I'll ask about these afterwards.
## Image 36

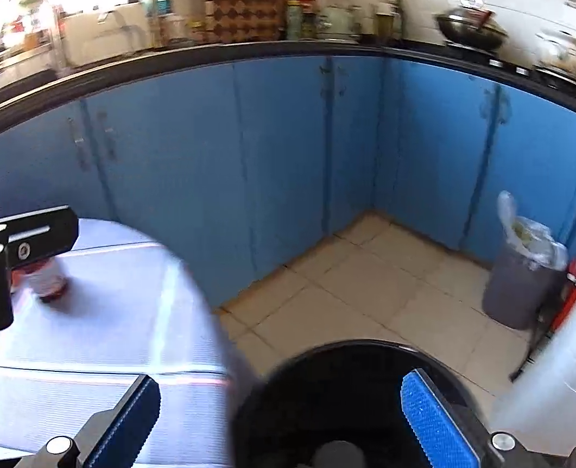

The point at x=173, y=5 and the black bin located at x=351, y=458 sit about 1.418 meters from each other.
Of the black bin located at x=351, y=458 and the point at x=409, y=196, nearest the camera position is the black bin located at x=351, y=458.
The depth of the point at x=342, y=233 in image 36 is 1.421 meters.
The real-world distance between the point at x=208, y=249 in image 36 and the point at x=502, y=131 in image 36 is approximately 1.042 meters.
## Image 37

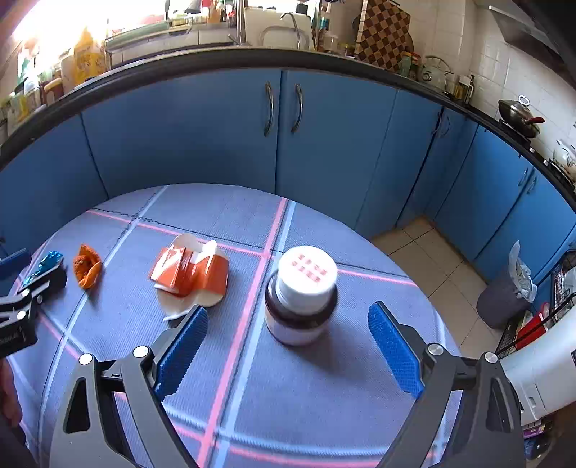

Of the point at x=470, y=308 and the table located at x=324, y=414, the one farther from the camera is the point at x=470, y=308.
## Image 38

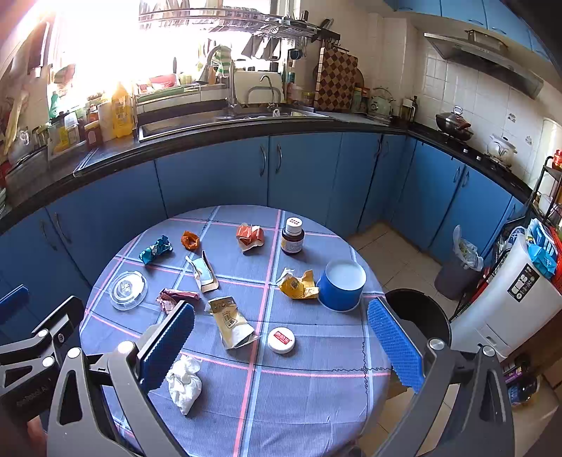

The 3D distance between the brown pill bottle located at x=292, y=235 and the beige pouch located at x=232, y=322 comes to 0.194 meters.
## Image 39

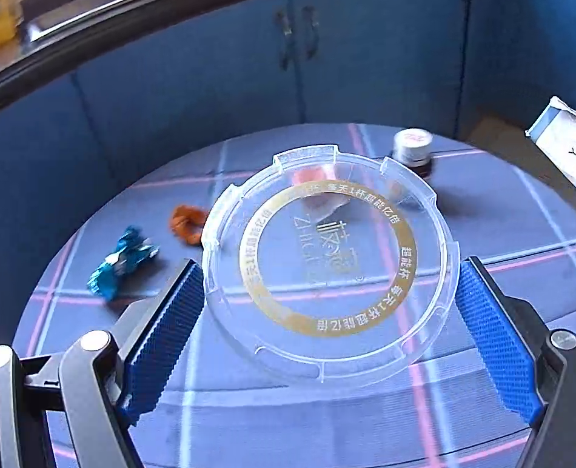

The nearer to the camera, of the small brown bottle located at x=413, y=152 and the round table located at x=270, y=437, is the round table.
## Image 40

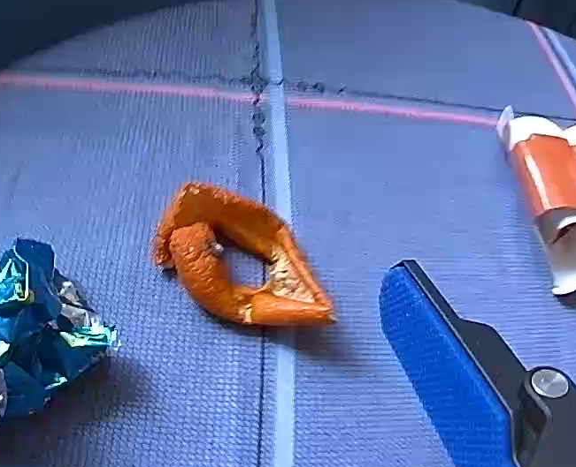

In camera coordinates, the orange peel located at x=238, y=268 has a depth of 0.171 meters.
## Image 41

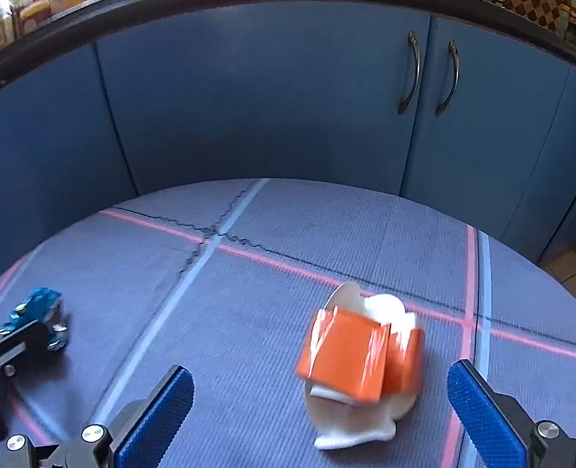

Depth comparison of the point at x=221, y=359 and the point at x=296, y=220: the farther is the point at x=296, y=220.
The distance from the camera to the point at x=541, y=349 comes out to 0.130 meters.
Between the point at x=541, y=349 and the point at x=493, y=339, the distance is 0.036 meters.
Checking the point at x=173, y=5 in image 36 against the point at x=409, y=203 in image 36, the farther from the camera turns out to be the point at x=409, y=203 in image 36.
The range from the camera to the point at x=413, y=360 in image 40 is 0.105 meters.
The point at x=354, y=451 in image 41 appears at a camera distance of 0.109 meters.
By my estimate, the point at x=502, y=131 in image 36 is 0.945 meters from the camera.
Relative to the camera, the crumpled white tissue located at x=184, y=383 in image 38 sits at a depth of 0.211 meters.
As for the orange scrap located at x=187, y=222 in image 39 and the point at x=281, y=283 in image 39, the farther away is the orange scrap located at x=187, y=222 in image 39.
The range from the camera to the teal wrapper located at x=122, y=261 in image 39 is 0.315 meters.
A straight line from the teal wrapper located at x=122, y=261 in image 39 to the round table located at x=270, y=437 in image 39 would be 0.195 meters long.
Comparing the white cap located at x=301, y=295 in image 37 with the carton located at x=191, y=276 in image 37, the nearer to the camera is the white cap.
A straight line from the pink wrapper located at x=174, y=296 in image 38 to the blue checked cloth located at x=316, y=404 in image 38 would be 0.278 meters long.
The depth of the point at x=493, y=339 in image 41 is 0.140 meters.
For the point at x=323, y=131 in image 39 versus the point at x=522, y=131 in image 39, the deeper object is the point at x=522, y=131 in image 39.
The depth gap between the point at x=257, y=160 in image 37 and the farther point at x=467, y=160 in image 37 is 0.384 meters.
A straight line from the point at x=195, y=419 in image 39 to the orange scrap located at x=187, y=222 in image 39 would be 0.188 meters long.
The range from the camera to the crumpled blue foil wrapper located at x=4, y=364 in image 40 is 0.115 meters.
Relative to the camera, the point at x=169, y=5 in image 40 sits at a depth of 0.369 meters.
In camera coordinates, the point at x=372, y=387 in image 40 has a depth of 0.159 meters.
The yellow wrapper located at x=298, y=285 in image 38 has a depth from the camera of 0.357 meters.
